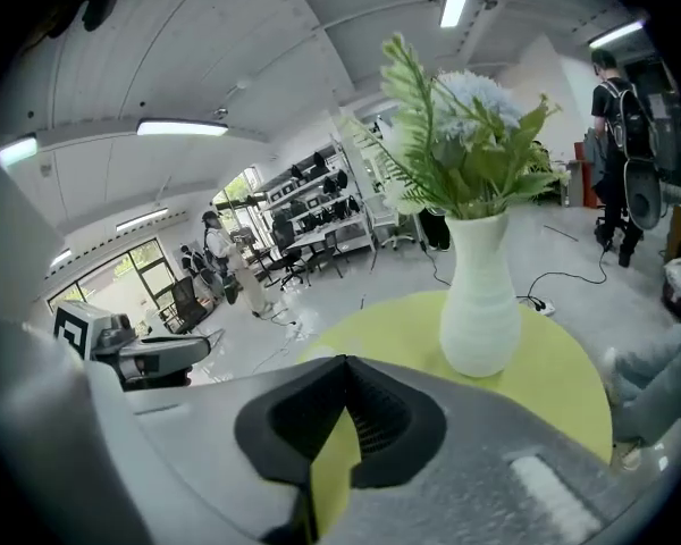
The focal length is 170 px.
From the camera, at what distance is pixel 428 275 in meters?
1.55

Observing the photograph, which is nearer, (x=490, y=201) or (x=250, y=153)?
(x=490, y=201)

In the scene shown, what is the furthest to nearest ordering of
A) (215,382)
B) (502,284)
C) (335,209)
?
(335,209)
(215,382)
(502,284)

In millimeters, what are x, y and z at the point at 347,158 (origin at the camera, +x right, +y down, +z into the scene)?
(117, -1974, 2658)

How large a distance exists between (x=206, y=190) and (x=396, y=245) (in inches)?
176.58

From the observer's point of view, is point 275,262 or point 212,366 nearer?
point 212,366

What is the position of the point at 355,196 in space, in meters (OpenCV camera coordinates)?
(0.227, -1.141, 2.465)

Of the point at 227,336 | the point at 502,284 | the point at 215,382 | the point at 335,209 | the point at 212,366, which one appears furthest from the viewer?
the point at 335,209

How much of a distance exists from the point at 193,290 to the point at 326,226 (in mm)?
2210

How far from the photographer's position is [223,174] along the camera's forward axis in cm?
338.7

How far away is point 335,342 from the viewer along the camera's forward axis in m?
0.34

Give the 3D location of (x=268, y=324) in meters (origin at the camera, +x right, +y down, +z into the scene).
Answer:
(-0.874, 0.622, 1.951)

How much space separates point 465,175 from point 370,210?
2.59m

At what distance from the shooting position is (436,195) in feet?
0.36

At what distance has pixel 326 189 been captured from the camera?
8.196 ft

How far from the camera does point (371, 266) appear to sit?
228.2 centimetres

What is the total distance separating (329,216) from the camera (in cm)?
267.6

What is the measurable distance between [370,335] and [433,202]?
26.9 cm

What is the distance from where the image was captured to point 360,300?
166.5 cm

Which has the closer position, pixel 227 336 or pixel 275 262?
pixel 227 336

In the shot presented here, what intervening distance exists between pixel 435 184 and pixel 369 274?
6.613 feet

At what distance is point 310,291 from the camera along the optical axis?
231.8 cm

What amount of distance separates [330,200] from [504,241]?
113.58 inches
